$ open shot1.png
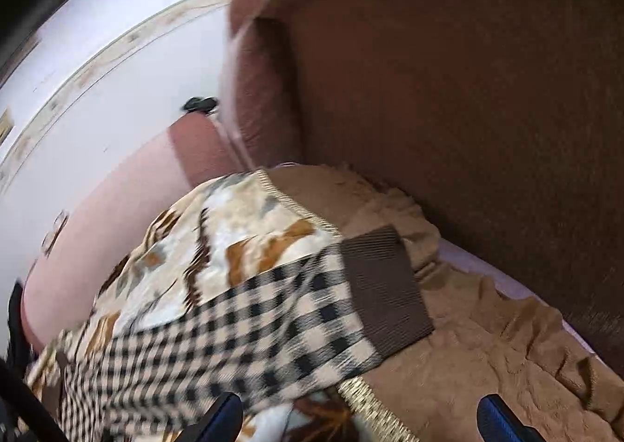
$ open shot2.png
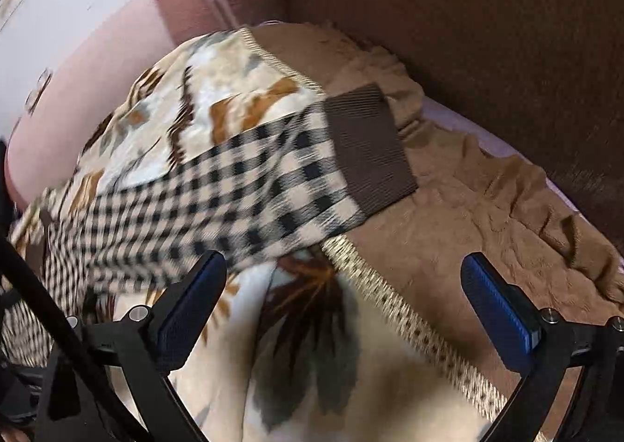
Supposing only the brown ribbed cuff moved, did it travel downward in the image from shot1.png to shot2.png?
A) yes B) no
B) no

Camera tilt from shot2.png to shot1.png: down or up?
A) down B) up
B) up

